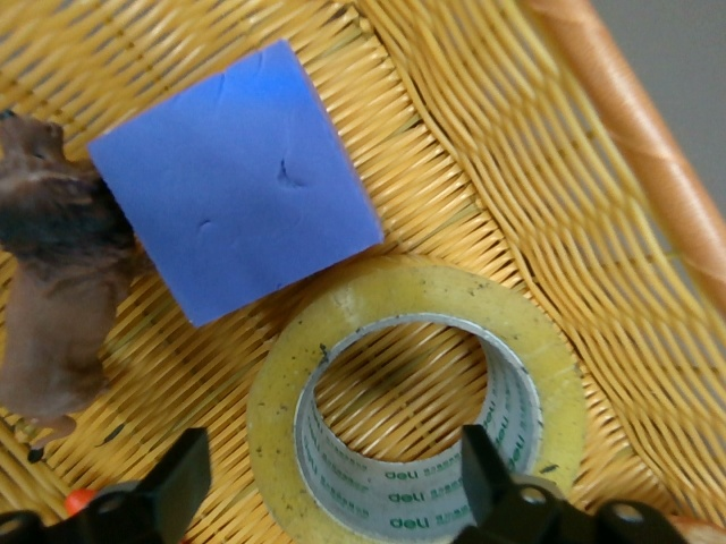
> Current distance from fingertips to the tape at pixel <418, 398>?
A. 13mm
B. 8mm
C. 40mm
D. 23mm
C
